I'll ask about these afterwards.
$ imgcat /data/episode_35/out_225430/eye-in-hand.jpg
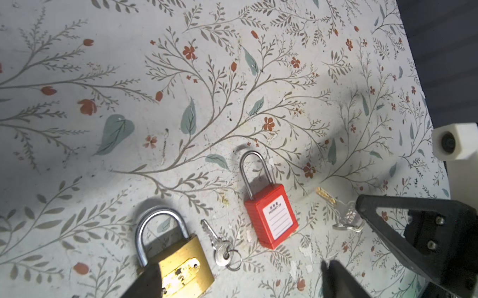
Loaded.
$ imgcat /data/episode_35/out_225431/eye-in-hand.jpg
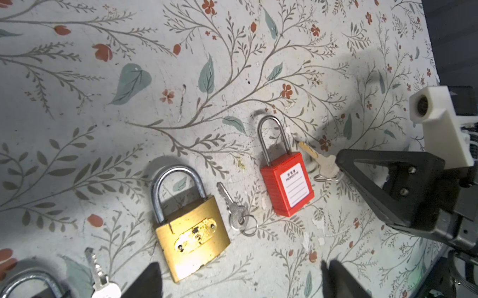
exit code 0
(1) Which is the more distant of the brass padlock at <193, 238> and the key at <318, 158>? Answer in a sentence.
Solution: The key is further.
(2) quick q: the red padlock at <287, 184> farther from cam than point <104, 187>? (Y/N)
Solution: Y
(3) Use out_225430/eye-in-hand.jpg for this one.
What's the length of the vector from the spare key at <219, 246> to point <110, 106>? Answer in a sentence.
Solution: My estimate is 14.2 cm.
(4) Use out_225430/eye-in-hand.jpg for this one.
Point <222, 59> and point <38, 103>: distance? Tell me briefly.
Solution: Around 15.3 cm, point to point.
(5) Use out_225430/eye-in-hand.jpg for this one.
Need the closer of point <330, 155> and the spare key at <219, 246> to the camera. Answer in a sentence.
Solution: It's the spare key at <219, 246>.
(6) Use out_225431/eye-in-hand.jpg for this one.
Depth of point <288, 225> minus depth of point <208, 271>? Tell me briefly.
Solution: About 4.6 cm further away.
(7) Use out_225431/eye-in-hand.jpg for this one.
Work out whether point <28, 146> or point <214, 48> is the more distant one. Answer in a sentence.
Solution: Point <214, 48> lies farther out.
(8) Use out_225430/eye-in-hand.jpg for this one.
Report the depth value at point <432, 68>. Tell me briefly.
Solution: About 49.9 cm from the camera.
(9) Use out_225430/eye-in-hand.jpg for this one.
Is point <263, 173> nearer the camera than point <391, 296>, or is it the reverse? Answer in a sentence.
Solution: I'd say point <263, 173>.
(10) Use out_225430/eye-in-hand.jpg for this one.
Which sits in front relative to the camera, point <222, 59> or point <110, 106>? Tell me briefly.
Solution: Point <110, 106>, I think.
